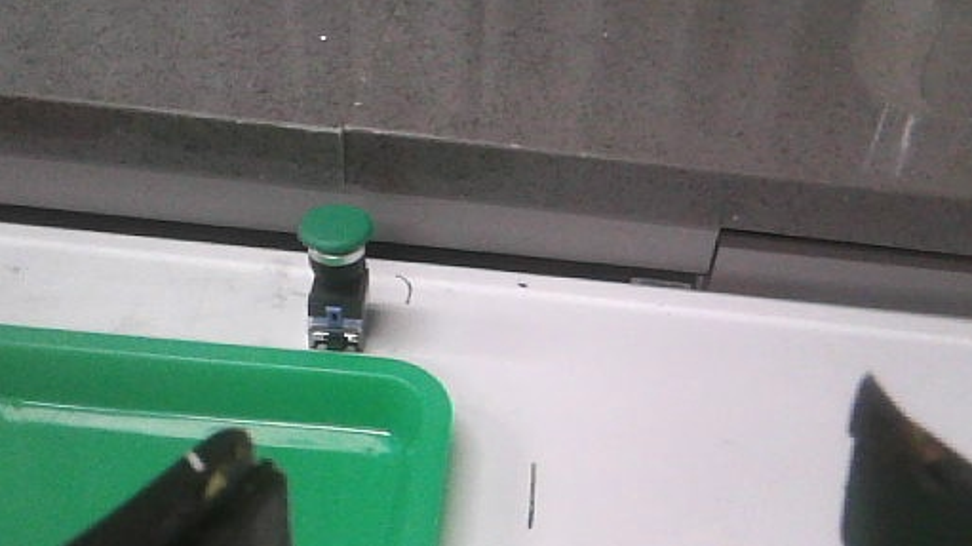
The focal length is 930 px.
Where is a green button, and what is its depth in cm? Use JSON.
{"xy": [331, 227], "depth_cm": 48.1}
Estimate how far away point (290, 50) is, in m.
0.593
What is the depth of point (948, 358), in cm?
55.8
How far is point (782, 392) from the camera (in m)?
0.521
